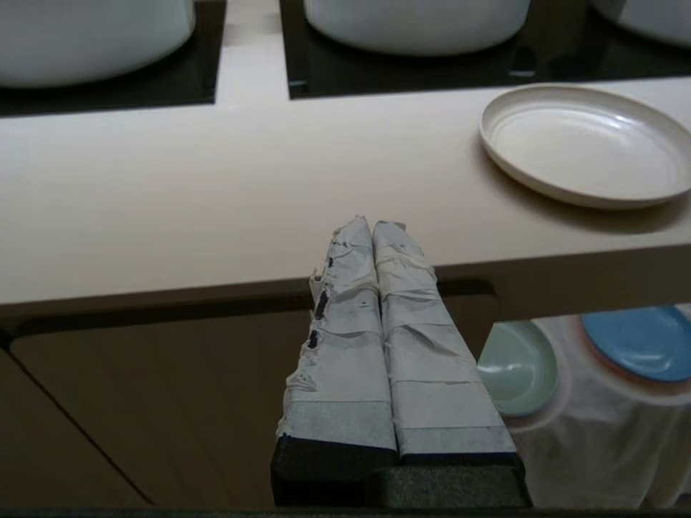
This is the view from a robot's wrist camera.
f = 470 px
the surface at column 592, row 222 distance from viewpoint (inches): 15.5
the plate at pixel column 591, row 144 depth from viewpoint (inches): 18.9
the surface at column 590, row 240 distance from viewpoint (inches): 14.9
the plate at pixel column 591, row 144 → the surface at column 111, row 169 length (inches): 18.7
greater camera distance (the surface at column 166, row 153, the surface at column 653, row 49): surface at column 653, row 49
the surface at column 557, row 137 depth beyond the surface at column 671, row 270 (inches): 3.3
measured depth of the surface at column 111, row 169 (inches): 17.6
